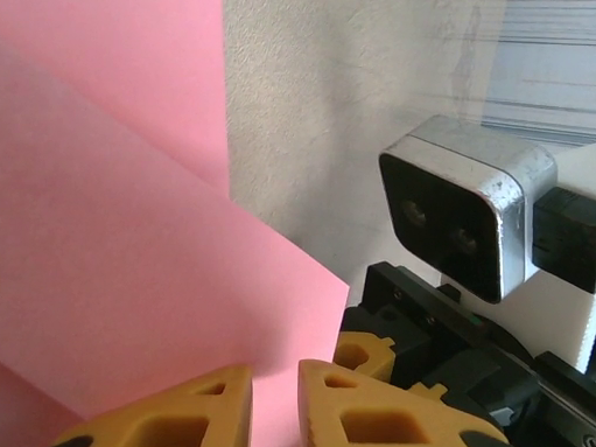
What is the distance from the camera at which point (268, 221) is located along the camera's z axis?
0.433ft

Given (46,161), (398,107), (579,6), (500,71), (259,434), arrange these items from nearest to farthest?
(46,161) < (259,434) < (398,107) < (579,6) < (500,71)

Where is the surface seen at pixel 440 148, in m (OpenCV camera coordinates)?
(0.038, -0.020, 0.124)

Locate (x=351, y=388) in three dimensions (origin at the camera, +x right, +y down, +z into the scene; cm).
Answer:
(0.9, 2.8, 8.0)

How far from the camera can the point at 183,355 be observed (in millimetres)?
86

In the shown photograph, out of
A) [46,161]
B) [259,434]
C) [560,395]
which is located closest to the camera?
[46,161]

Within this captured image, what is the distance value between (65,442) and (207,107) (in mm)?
65

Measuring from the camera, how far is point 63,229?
64 millimetres

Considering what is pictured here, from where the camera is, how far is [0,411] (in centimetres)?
6.6

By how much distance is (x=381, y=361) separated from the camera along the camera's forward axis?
0.143 metres

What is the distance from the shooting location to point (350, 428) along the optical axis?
7.3 cm

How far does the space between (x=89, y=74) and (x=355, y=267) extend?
172 mm

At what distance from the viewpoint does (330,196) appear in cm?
17.1

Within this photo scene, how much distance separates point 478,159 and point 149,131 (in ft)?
0.263

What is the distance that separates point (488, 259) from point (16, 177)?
107 mm

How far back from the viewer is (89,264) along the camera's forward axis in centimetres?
6.8

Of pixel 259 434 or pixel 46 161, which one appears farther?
pixel 259 434

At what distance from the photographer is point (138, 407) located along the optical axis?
71 millimetres

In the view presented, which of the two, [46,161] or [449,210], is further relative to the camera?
[449,210]

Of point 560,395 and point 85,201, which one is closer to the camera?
point 85,201

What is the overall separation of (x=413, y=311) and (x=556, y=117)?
50.9cm

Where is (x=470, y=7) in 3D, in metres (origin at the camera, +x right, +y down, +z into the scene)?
(0.125, -0.156, 0.332)

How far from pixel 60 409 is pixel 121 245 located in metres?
0.031
